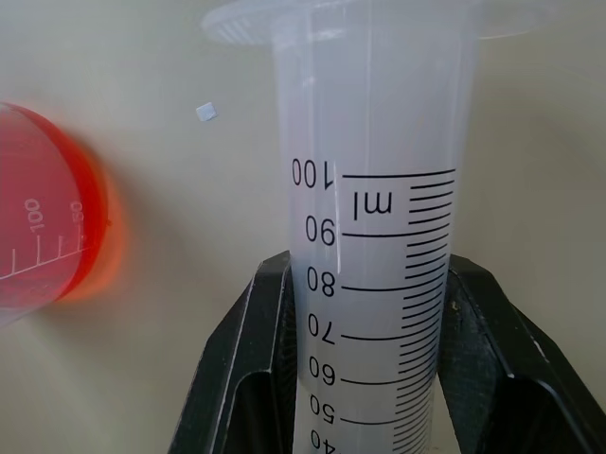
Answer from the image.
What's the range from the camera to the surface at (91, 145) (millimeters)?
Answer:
115 mm or so.
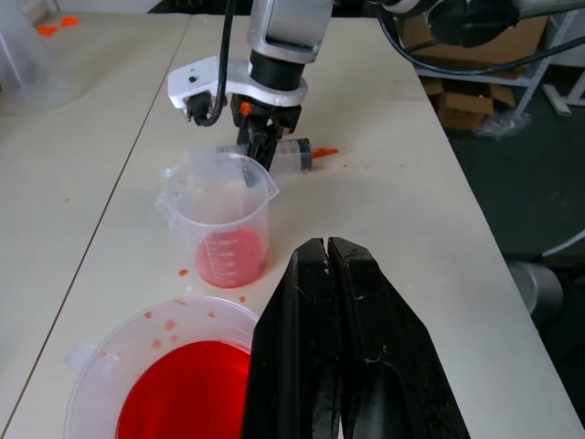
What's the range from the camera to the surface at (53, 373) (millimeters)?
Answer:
253 mm or so.
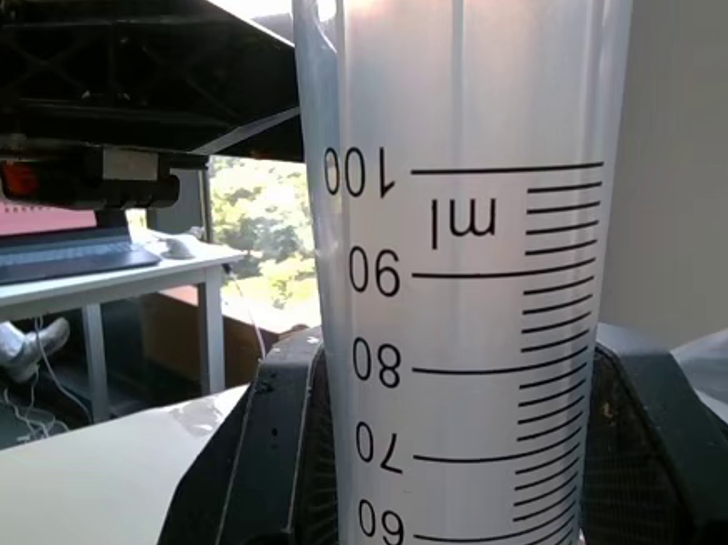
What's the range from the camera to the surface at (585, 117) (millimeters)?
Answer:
64 mm or so.
